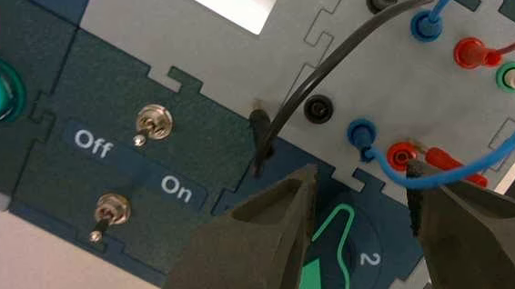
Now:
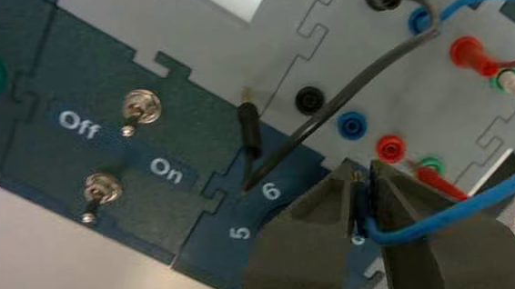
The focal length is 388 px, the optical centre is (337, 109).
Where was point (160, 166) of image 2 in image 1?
[170, 184]
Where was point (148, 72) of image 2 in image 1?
[162, 87]
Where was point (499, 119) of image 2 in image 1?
[509, 121]
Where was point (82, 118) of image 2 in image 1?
[96, 137]
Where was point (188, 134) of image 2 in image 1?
[199, 149]
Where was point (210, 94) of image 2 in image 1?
[221, 107]
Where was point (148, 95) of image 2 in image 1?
[161, 110]
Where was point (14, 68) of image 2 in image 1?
[35, 89]
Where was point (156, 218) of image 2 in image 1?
[164, 242]
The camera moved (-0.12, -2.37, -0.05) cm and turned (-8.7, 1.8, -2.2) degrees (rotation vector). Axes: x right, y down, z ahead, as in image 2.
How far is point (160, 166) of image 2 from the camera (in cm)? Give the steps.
Same point in image 1: (170, 184)
Lens distortion: small
Without the rotation = (170, 184) rotated by (8.7, -1.8, 2.2) degrees = (157, 118)
Disparity in y = 118 - 166 = -48 px
Pixels from centre = 118 - 109 = 9 px
Depth = (focal length * move down - pixels from centre * move ahead) / disparity = (388 * (-2.37) - 9 * (-0.05)) / (-48) = (-919.56 - (-0.45)) / (-48) = -919.11 / (-48) = 19.1 cm
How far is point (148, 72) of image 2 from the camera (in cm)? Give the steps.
Same point in image 1: (162, 87)
Lens distortion: small
Without the rotation = (162, 87) rotated by (8.7, -1.8, 2.2) degrees = (145, 19)
Disparity in y = 19 - 72 = -53 px
Pixels from centre = 19 - 109 = -90 px
Depth = (focal length * move down - pixels from centre * move ahead) / disparity = (388 * (-2.37) - (-90) * (-0.05)) / (-53) = (-919.56 - 4.5) / (-53) = -924.06 / (-53) = 17.4 cm
